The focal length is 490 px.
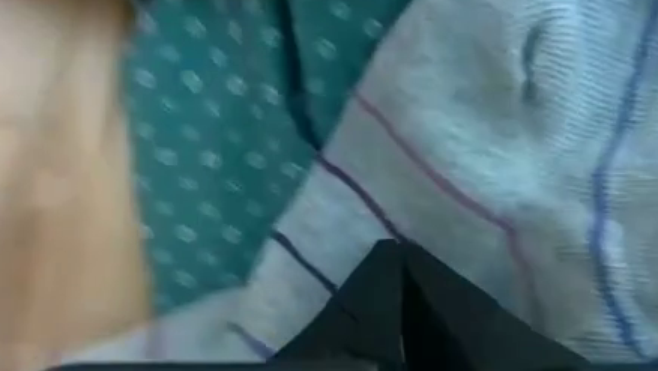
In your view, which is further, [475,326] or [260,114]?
[260,114]

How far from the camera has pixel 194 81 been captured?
10.5 centimetres

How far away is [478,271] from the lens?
93 mm

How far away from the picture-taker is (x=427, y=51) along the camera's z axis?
8.9cm

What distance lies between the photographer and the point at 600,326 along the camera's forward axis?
3.32 inches

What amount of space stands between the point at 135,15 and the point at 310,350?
104mm

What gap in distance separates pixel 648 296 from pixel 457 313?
39 mm

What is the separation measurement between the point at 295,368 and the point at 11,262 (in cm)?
11.4

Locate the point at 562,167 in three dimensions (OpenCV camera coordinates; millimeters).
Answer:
(42, -3, 86)

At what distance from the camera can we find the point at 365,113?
95mm

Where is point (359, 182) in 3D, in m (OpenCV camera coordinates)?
(0.006, -0.001, 0.098)

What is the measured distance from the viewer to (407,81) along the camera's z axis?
9.0 cm

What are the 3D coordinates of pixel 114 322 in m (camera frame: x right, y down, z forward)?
(-0.053, 0.034, 0.125)

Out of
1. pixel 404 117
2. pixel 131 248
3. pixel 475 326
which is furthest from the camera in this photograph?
pixel 131 248

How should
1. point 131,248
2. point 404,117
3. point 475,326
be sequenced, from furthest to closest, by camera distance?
1. point 131,248
2. point 404,117
3. point 475,326

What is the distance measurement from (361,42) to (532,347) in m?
0.062

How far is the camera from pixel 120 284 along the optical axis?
125 mm

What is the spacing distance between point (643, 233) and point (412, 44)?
53mm

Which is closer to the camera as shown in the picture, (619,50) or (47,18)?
(619,50)

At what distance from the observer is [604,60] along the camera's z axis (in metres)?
0.083

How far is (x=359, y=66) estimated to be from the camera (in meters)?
0.095
